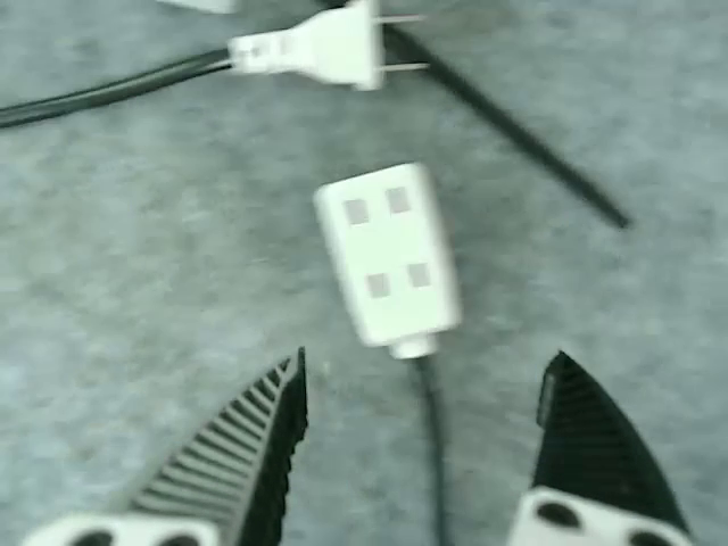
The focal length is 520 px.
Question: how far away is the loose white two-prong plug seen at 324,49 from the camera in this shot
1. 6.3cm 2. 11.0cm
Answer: 2.

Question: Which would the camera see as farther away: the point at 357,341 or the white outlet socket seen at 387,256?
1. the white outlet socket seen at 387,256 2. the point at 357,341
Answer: 2.

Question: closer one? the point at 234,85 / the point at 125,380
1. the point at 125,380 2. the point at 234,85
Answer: 2.

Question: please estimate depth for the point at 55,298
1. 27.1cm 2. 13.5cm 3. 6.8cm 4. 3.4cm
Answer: 2.

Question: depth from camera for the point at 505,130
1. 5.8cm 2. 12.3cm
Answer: 2.

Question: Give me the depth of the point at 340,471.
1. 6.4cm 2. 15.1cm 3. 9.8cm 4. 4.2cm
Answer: 2.

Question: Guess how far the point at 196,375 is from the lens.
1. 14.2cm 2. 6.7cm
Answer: 1.

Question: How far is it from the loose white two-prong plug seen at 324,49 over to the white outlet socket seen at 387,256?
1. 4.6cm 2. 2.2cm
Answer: 1.

